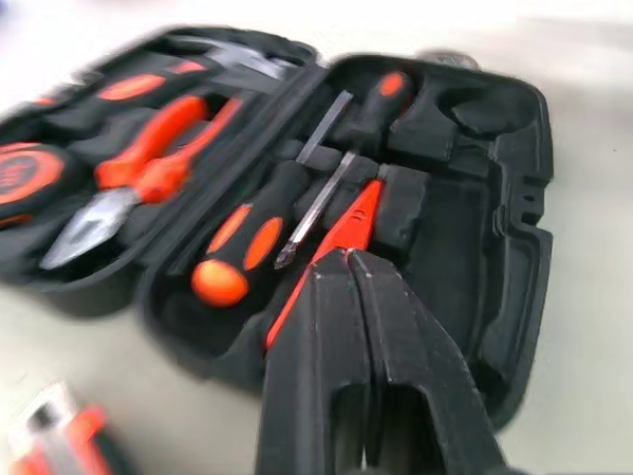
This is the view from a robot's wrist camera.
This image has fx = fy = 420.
Q1. I'm wondering how far pixel column 487, row 271 is from pixel column 218, row 394. (Unit: millimeters) Answer in JSON.
A1. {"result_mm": 123}

Q2. How far from the camera would you say pixel column 216, row 39 is, in millimeters? Answer in JSON.
A2. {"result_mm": 322}

Q3. How far into the scene is pixel column 218, row 394, counting from the camera, in millimeters? Answer in JSON.
A3. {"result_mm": 152}

Q4. the depth at pixel column 520, row 330, in millimeters? Answer in JSON.
A4. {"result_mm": 144}

Q5. Estimate the camera's range to pixel column 243, row 261. (Unit: millimeters) Answer in JSON.
A5. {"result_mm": 166}

